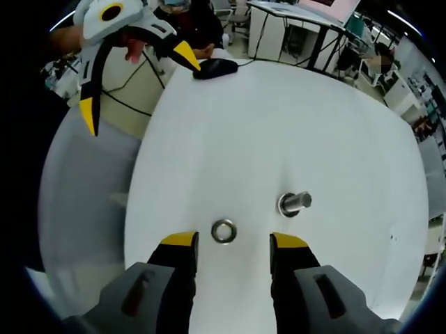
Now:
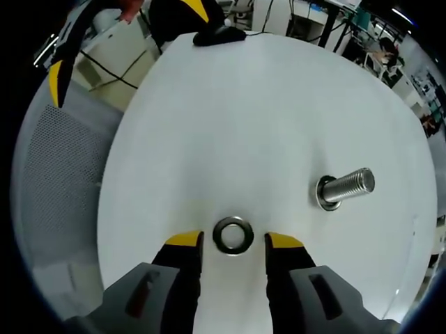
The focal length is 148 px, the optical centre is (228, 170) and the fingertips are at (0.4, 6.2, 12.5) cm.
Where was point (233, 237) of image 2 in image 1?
[224, 231]
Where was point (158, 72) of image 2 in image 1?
[166, 104]
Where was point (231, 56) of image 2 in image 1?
[224, 88]
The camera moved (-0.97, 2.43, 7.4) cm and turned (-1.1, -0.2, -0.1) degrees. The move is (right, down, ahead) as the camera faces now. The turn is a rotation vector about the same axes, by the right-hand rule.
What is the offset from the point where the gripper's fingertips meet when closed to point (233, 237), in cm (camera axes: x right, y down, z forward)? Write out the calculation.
In image 1: (224, 231)
Lens distortion: small
With the camera's turn undone = (224, 231) rotated by (1.1, 0.2, 0.1) degrees = (224, 228)
Disparity in x = 224 - 233 = -9 px, too small to triangulate
Estimated depth ≈ 11.9 cm
Right of the camera ≈ 0.5 cm
Down from the camera ≈ 5.8 cm
Offset = (right, down, depth) - fingertips = (0.5, 5.8, 11.9) - (0.4, 6.2, 12.5) = (0.1, -0.4, -0.6) cm
Between the fingers? yes
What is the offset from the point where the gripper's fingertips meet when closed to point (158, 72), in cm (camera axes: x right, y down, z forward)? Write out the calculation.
In image 1: (166, 104)
Lens distortion: too large to triangulate
Estimated depth ≈ 19.0 cm
Right of the camera ≈ -11.8 cm
Down from the camera ≈ -16.5 cm
Offset = (right, down, depth) - fingertips = (-11.8, -16.5, 19.0) - (0.4, 6.2, 12.5) = (-12.2, -22.7, 6.5) cm
Between the fingers? no
